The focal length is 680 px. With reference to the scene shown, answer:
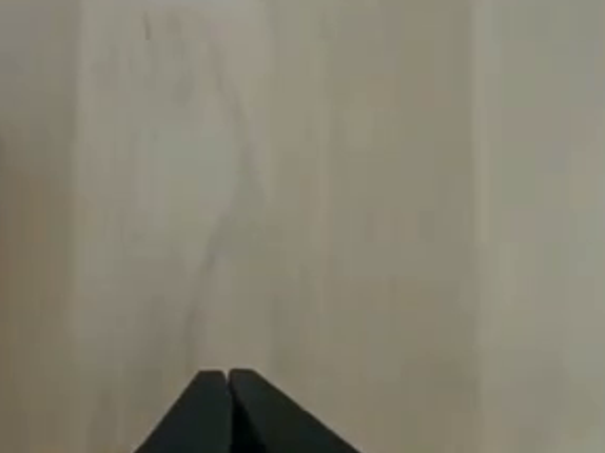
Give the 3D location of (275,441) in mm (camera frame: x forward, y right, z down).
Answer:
(79, -3, 25)

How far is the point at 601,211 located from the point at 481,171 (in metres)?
0.029

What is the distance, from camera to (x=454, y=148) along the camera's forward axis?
0.580ft

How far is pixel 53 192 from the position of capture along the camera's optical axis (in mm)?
161

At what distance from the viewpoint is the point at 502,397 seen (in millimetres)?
166

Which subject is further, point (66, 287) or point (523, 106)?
point (523, 106)

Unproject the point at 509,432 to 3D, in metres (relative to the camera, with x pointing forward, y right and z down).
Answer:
(0.165, 0.047, 0.048)

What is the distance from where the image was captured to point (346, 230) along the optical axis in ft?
0.555

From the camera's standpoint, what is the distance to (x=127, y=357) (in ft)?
0.511

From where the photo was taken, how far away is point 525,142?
17.9cm

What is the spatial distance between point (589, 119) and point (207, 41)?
9.4 centimetres

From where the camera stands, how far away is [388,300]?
0.548ft

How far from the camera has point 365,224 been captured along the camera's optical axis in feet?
0.558

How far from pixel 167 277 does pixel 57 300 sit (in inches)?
1.07

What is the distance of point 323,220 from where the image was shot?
0.554 feet

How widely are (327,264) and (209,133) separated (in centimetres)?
4.3

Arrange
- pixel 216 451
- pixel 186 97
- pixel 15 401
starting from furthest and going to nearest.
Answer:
pixel 186 97
pixel 15 401
pixel 216 451

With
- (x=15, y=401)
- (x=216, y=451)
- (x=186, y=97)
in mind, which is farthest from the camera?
(x=186, y=97)

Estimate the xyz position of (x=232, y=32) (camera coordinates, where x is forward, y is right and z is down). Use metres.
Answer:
(0.175, -0.018, -0.048)

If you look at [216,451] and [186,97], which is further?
[186,97]

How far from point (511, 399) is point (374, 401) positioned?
3.1cm
